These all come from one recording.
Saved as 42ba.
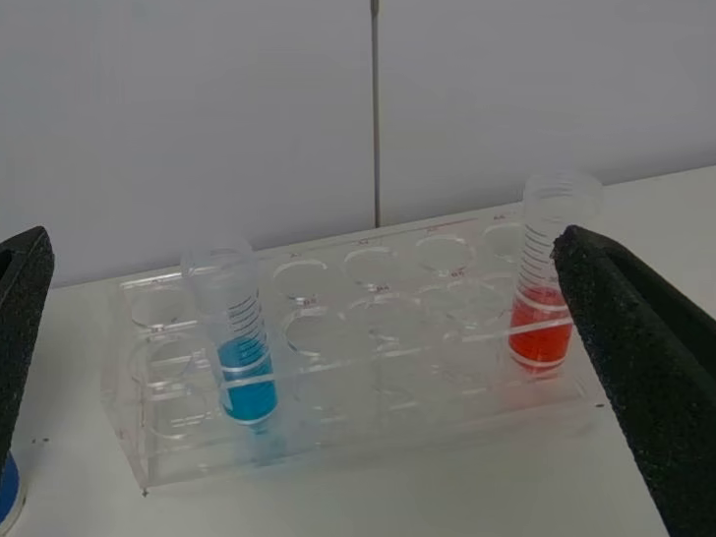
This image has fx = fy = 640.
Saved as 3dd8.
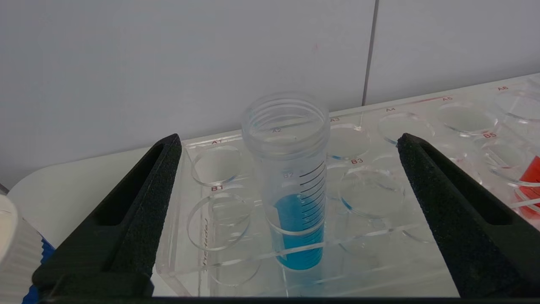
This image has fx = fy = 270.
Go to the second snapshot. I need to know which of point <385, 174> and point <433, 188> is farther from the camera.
Point <385, 174>
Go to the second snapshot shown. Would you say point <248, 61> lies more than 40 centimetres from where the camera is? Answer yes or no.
No
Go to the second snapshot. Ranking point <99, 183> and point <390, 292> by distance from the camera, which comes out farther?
Point <99, 183>
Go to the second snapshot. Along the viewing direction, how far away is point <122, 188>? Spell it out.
Eight centimetres
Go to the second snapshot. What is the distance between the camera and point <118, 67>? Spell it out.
Twenty-four centimetres
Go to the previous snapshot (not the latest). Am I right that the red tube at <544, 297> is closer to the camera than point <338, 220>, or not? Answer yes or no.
Yes
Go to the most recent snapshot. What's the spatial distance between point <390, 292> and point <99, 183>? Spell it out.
Twenty-seven centimetres
